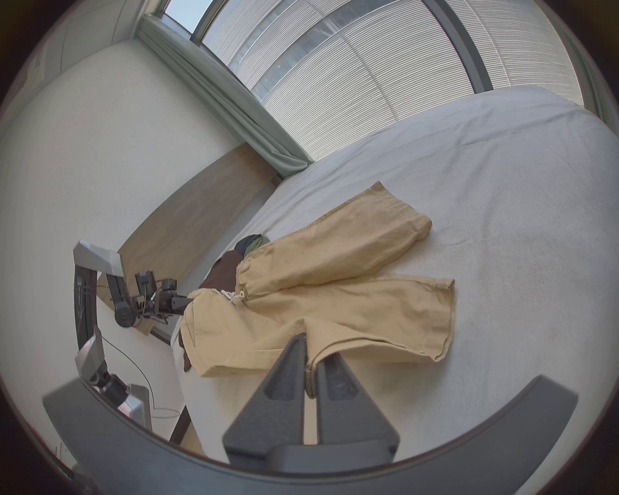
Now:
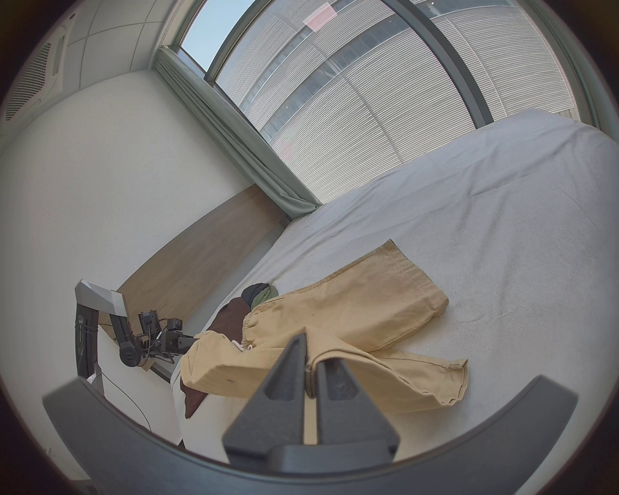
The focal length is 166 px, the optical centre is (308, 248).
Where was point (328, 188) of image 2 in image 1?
[321, 147]
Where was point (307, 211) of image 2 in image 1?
[299, 168]
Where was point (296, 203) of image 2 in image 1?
[288, 161]
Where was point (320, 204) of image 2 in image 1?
[313, 162]
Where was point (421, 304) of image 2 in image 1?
[405, 226]
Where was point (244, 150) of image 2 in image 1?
[233, 108]
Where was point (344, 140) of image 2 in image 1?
[338, 97]
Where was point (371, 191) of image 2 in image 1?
[364, 146]
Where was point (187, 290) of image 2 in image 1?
[181, 251]
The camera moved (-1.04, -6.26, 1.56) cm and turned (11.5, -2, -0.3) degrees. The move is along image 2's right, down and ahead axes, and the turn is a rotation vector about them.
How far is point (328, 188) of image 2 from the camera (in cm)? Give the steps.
Match in image 1: (321, 147)
Lens distortion: too large to triangulate
Depth by eye ≈ 127.1 cm
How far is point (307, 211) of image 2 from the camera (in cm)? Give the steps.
Match in image 1: (299, 168)
Lens distortion: small
Without the rotation = (299, 168) rotated by (-11.5, 2, 0.3) degrees = (306, 206)
Shift in y = 206 - 211 = -5 px, too small to triangulate
Depth by eye ≈ 129.9 cm
